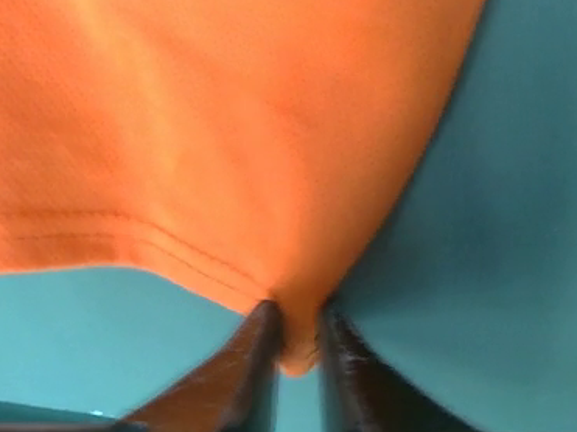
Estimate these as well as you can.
Operator: I'd like the distance from the camera to the spot at (391, 196). I need it in metres.
Robot: 0.125
Operator: Judging from the image, how far is the spot at (24, 339) from the spot at (297, 8), in metres?
Robot: 0.164
Operator: quick check: the spot at (24, 339) or the spot at (360, 378) closer to cam?
Robot: spot at (360, 378)
Operator: Give me the range from the camera to the spot at (318, 45). I need it in metres.
Robot: 0.113
Operator: Is distance camera to the spot at (297, 8) smaller than 0.23 meters? True or false?
Robot: True.
